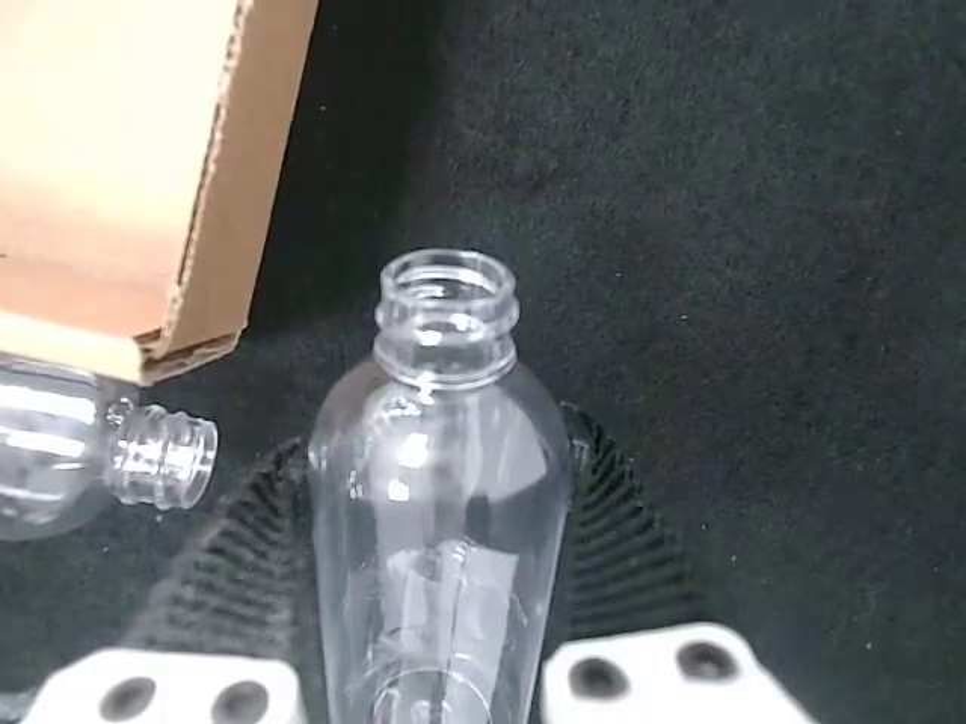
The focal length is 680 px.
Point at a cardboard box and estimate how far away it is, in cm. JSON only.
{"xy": [145, 109], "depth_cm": 15.3}
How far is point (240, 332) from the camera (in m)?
0.158
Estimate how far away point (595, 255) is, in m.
0.162
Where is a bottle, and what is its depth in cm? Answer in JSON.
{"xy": [441, 448], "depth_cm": 11.0}
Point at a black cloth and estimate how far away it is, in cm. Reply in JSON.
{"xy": [716, 187], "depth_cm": 16.1}
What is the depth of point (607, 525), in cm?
10.3
